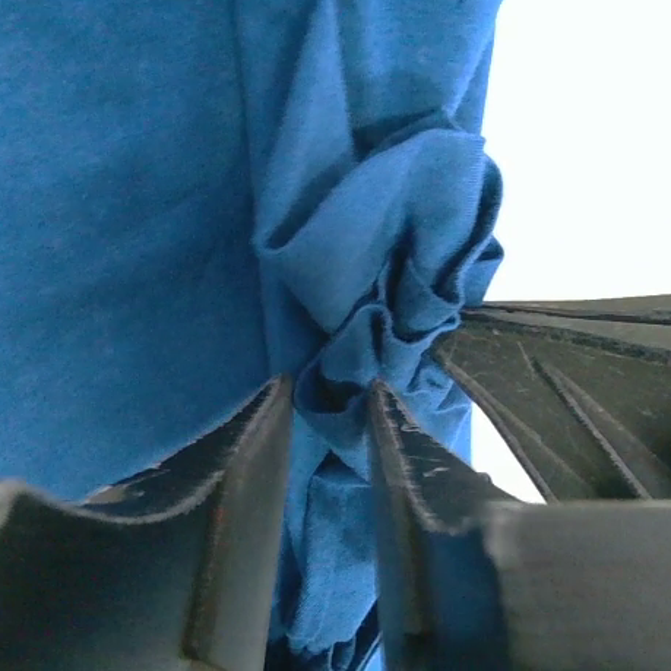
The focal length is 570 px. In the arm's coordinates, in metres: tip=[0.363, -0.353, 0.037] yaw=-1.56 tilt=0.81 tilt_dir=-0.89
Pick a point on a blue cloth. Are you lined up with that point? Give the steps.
Blue cloth: at (176, 187)
Where the gripper would land if it went straight down: (320, 386)
Gap right in the picture: about -0.028 m
Gap up in the picture: about 0.053 m
Picture right, in the arm's axes = (cos(yaw), sin(yaw)) = (cos(-1.56), sin(-1.56)) = (0.011, -1.000)
Picture up, in the arm's axes = (-sin(yaw), cos(yaw)) = (1.000, 0.011)
Move = gap right * picture right + gap up * picture up = -0.028 * (0.011, -1.000) + 0.053 * (1.000, 0.011) = (0.053, 0.029) m
Target = tip + move = (0.363, -0.353) + (0.053, 0.029) = (0.416, -0.324) m
Distance to move = sqrt(0.053^2 + 0.029^2) = 0.060 m
Lined up (within 0.02 m)? 0.060 >= 0.02, so no
